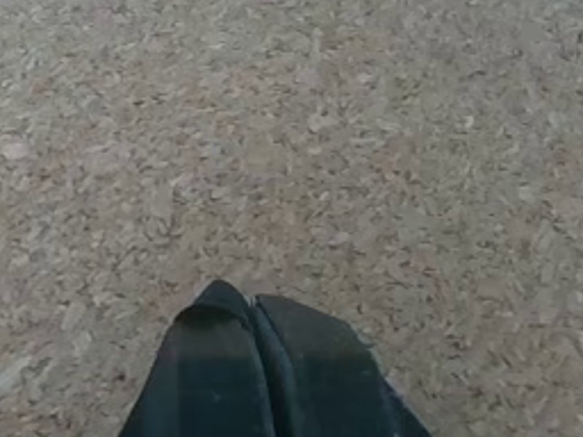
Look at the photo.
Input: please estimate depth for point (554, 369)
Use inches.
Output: about 4.3 in
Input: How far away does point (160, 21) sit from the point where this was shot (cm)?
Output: about 14.4 cm
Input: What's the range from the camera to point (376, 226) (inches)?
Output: about 4.7 in
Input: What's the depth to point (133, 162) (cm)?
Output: about 12.4 cm
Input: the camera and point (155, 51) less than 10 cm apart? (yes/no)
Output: no
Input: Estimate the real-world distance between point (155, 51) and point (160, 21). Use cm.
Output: about 0.7 cm
